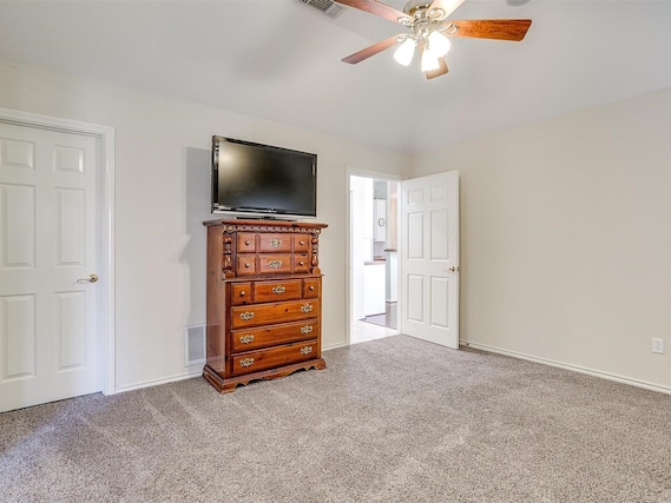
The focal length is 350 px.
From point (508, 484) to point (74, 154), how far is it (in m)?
3.62

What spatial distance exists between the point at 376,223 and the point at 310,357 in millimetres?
4923

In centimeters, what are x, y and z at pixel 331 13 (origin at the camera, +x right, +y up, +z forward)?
(-3, 179, 265)

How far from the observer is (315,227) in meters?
3.41

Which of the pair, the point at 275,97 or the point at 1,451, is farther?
the point at 275,97

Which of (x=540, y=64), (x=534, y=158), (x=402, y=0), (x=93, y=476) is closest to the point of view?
(x=93, y=476)

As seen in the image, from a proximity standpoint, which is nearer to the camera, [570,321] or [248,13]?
[248,13]

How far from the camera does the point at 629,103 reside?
9.88ft

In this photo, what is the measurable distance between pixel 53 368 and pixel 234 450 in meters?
1.73

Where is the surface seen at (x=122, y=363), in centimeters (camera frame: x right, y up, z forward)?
(-173, -91, 289)

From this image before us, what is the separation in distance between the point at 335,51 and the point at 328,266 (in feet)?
7.14

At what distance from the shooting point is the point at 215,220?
118 inches

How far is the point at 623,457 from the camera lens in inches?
77.5

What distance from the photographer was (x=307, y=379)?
315 cm

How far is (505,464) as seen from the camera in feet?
6.27

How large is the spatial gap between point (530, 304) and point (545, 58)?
2335 mm

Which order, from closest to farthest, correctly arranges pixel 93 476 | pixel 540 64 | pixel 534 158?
pixel 93 476
pixel 540 64
pixel 534 158

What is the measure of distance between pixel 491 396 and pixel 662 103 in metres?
2.77

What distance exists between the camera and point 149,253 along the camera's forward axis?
9.85ft

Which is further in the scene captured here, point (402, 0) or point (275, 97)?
point (275, 97)

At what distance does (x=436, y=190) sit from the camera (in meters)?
4.31

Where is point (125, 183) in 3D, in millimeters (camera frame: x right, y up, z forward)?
(-1698, 554, 2890)

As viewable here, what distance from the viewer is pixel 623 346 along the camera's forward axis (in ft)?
10.1
